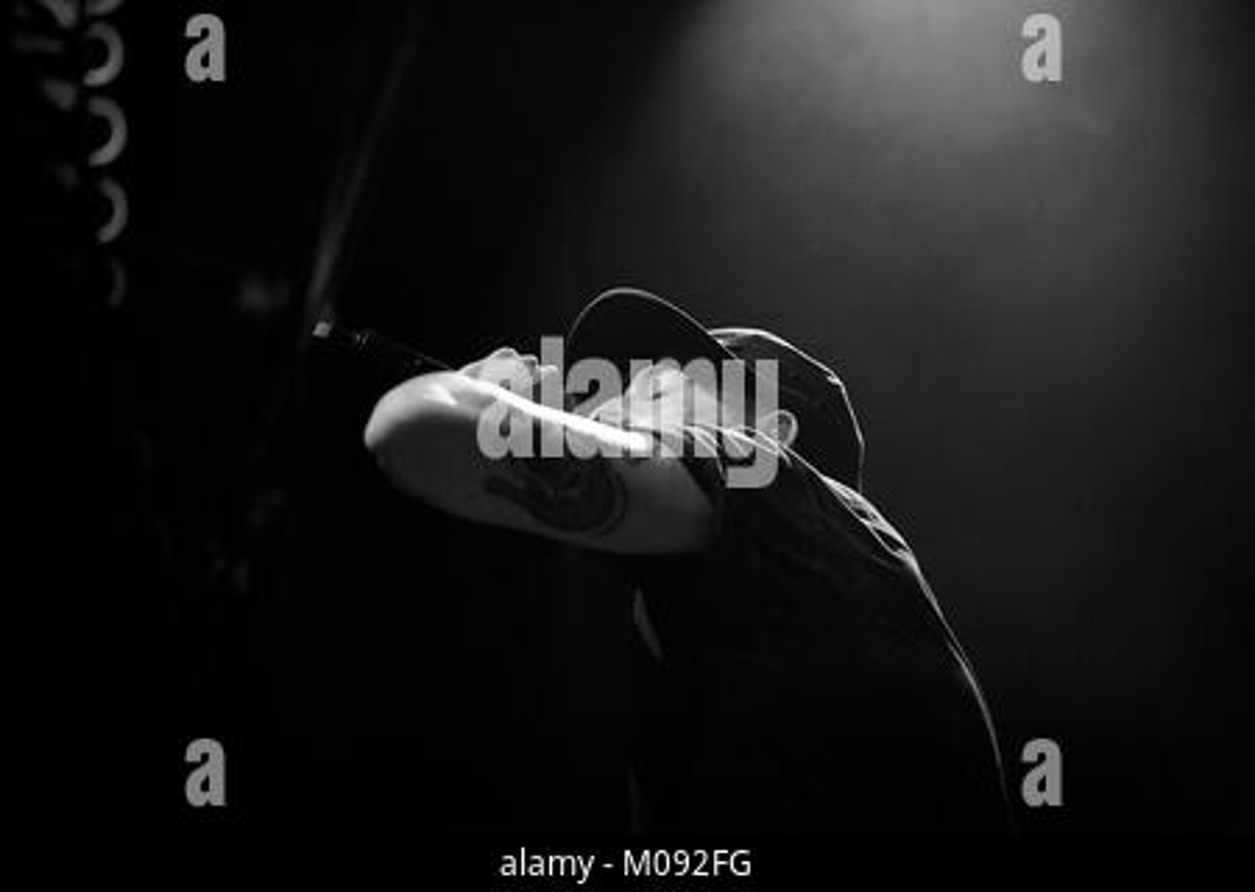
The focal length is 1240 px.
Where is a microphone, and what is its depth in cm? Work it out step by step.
Location: (375, 352)
Endpoints: (310, 333), (450, 369)
Span in the image = sqrt((450 - 310)**2 + (369 - 333)**2) = 145 px
Physical span ~ 12.5 cm
Distance = focal length * physical span / span in the image = 1240 * 12.5 / 145 = 106.9 cm
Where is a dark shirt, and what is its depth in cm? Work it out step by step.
Location: (804, 675)
Endpoints: (684, 433), (921, 829)
Span in the image = sqrt((921 - 684)**2 + (829 - 433)**2) = 462 px
Physical span ~ 39.8 cm
Distance = focal length * physical span / span in the image = 1240 * 39.8 / 462 = 106.8 cm
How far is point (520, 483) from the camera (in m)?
0.888
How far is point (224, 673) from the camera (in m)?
1.544
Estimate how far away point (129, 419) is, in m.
1.398
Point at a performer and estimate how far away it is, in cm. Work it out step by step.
Location: (729, 575)
Endpoints: (511, 352), (980, 832)
Span in the image = sqrt((980 - 511)**2 + (832 - 352)**2) = 671 px
Physical span ~ 57.5 cm
Distance = focal length * physical span / span in the image = 1240 * 57.5 / 671 = 106.3 cm
